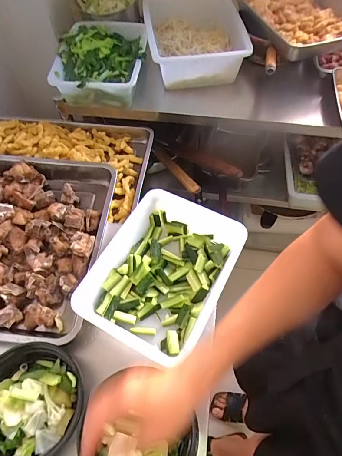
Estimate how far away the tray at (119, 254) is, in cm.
55.0
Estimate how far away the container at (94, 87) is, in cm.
88.6
